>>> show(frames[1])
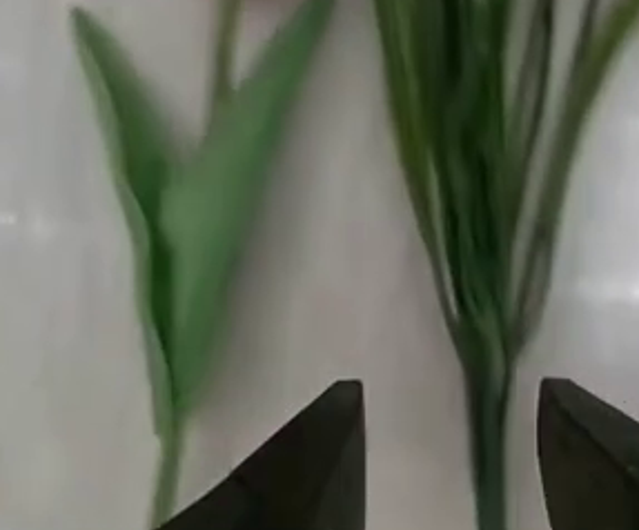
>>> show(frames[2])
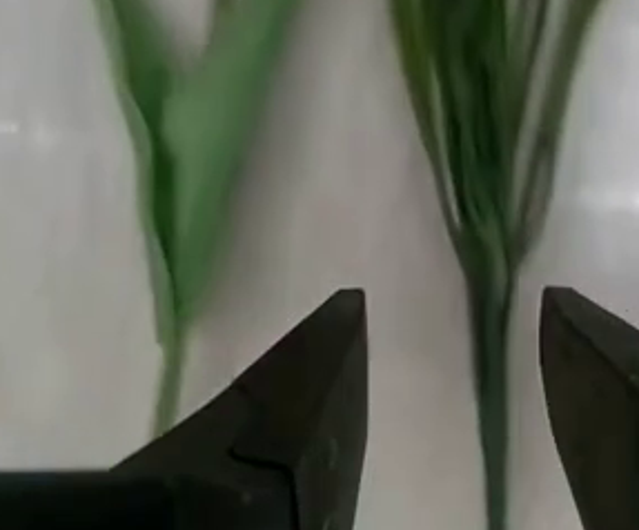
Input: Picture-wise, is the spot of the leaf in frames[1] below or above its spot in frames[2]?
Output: below
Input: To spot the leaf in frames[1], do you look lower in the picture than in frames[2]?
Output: yes
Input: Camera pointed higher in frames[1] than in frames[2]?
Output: yes
